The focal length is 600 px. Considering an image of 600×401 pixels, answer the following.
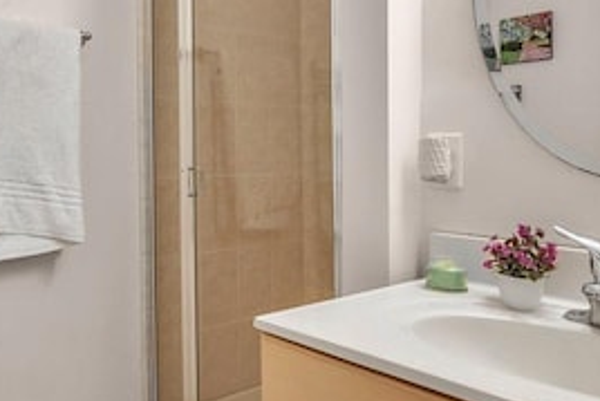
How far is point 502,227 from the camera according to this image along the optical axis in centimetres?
134

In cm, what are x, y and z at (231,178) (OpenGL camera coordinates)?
(-23, 7, -188)

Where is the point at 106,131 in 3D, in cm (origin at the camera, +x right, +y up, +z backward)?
(-64, 23, -185)

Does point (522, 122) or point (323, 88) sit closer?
point (522, 122)

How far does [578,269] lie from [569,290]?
41 mm

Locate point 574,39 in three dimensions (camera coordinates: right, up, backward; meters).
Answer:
(0.48, 0.30, -1.25)

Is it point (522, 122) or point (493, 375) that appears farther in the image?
point (522, 122)

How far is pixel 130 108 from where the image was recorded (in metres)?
1.92

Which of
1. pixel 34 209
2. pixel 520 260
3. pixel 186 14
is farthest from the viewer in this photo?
pixel 186 14

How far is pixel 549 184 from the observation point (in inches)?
50.6

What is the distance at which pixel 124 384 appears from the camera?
195cm

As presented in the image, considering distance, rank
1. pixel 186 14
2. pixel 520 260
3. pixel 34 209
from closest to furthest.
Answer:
pixel 520 260, pixel 34 209, pixel 186 14

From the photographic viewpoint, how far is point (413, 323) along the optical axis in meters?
1.08

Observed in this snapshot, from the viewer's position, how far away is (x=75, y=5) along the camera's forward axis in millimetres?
1732

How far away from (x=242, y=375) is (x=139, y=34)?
1.16m

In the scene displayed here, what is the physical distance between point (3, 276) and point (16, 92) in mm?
544

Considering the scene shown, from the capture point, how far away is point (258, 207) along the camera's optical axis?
1.86 metres

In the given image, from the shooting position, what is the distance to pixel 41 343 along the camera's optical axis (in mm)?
1708

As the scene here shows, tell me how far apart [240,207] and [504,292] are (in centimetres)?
89

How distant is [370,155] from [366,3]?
0.34 m

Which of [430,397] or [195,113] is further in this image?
[195,113]

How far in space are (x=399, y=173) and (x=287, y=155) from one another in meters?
0.46

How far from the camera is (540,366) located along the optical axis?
1117 millimetres
